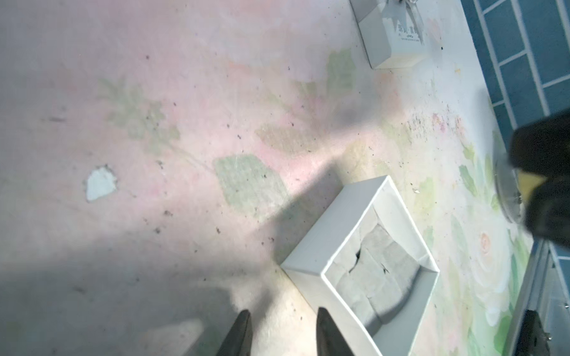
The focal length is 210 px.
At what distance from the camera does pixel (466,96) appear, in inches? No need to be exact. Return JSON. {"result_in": 12}
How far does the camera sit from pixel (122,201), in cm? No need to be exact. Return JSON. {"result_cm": 8}
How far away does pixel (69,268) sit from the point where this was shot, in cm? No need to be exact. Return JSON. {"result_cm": 7}
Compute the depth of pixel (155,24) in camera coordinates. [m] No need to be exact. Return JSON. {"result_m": 0.10}
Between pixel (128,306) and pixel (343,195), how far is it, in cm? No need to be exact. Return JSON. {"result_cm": 12}
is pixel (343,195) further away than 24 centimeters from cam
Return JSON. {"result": false}
